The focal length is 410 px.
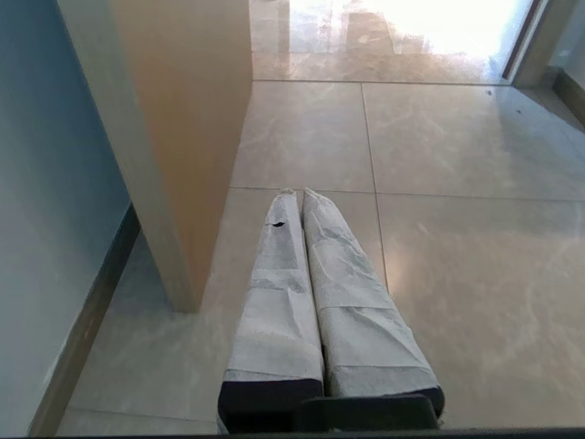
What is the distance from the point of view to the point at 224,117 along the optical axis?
1018mm

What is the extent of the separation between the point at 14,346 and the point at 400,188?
0.948 m

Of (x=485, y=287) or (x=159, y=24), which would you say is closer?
(x=159, y=24)

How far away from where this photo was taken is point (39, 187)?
62.8 centimetres

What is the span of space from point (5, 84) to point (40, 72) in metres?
0.085

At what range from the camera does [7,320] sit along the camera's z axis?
0.563 metres

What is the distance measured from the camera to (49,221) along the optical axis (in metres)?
0.654

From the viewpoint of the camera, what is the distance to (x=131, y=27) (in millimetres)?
456

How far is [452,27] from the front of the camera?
1.928 metres

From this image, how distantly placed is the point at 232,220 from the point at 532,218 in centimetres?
75.6

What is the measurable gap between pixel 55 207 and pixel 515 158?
1207 millimetres

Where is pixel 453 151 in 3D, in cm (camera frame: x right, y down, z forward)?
(47.9, -20.4, 125.9)

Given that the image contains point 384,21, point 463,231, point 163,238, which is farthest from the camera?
point 384,21

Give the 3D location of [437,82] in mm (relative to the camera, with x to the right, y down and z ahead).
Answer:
(535, -508, 1563)

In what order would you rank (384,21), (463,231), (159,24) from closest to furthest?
(159,24), (463,231), (384,21)

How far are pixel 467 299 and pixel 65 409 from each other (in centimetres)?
81.9

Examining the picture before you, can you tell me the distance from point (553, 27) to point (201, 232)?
135.1cm

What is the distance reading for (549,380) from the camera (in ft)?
2.524

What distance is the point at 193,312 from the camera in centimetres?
84.1

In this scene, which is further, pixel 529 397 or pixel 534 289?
pixel 534 289

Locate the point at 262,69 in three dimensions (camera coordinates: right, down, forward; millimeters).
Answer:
(-123, -601, 1635)

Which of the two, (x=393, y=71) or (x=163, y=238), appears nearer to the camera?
(x=163, y=238)

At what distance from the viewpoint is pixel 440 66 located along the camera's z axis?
165.4 centimetres
